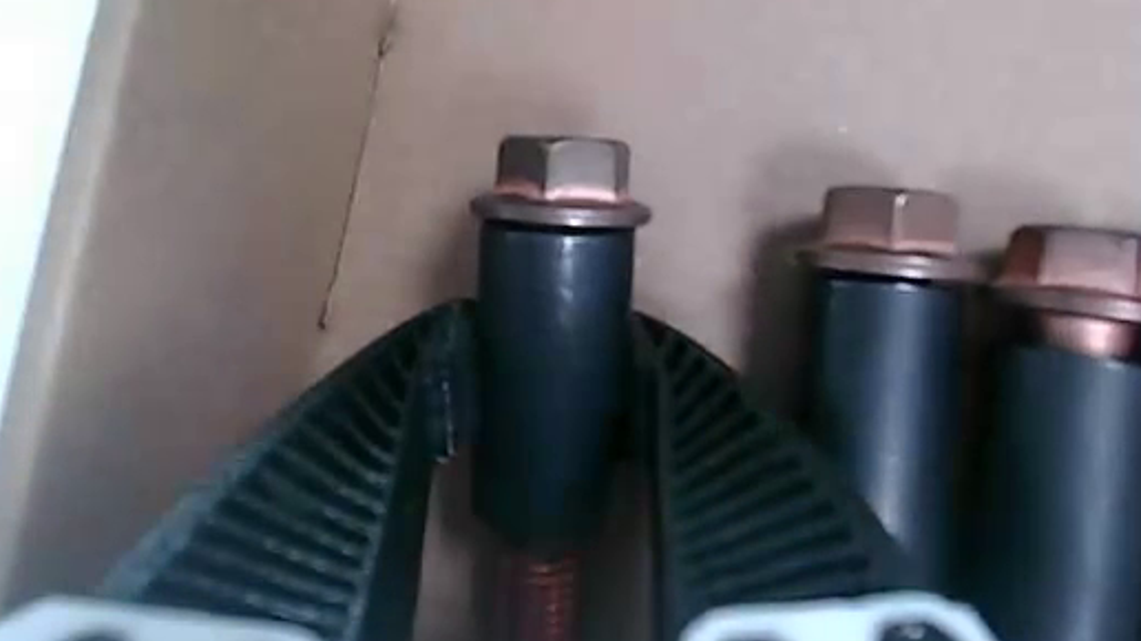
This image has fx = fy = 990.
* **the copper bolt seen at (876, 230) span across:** 1.1 centimetres
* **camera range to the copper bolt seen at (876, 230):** 12.3 centimetres
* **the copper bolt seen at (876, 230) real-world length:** 1.6 centimetres
